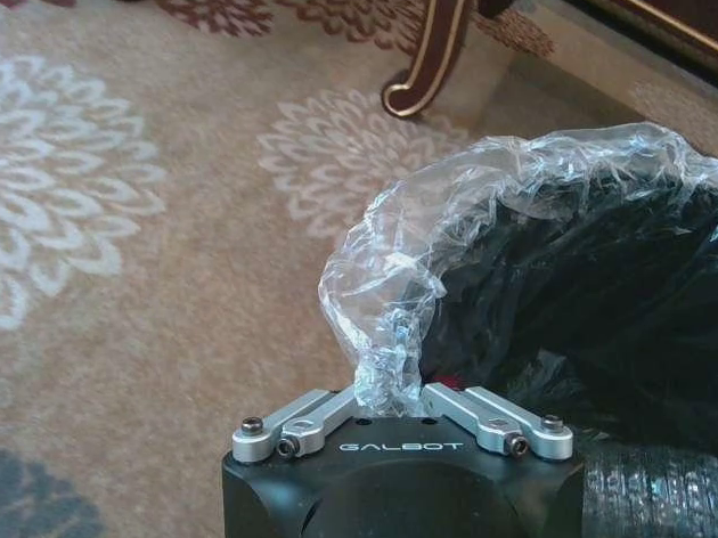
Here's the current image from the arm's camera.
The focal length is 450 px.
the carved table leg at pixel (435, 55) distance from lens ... 73.0 centimeters
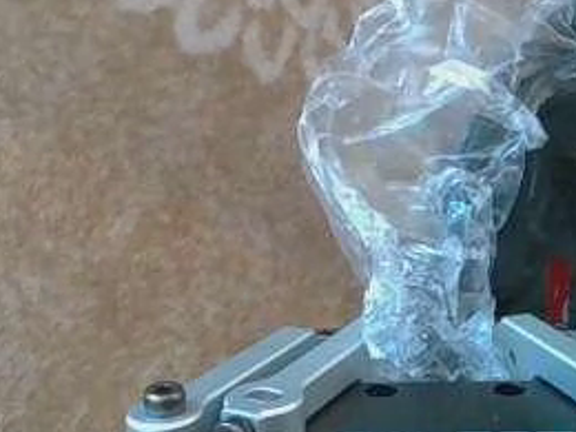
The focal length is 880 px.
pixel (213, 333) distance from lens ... 47.3 centimeters
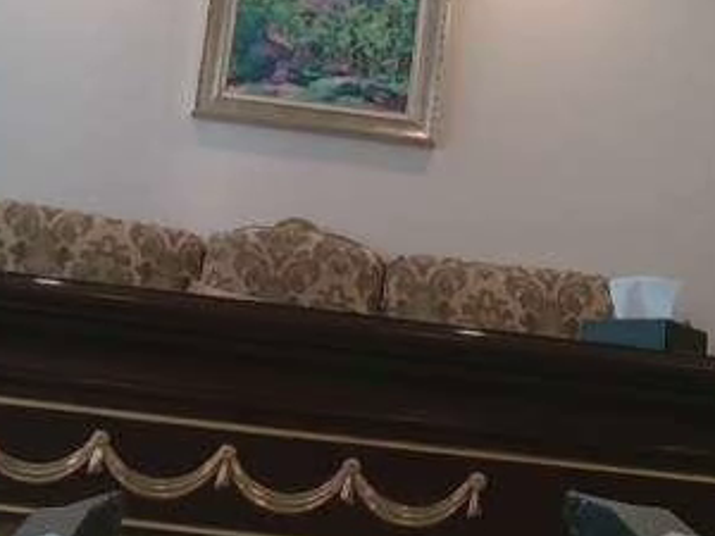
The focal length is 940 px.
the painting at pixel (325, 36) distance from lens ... 312.5 centimeters
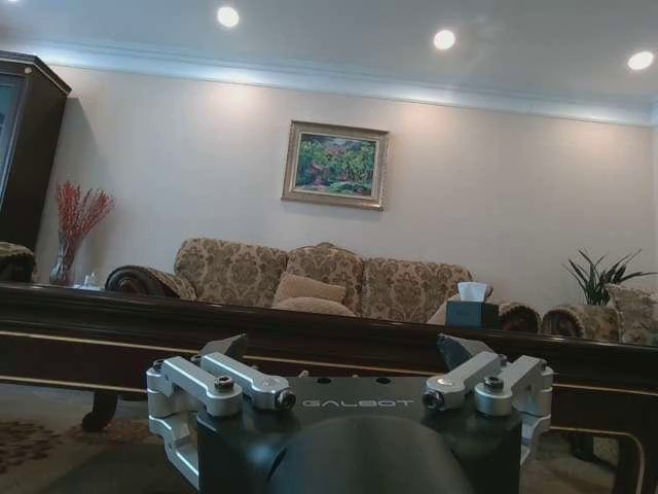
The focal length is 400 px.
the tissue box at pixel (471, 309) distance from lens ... 124.1 centimeters
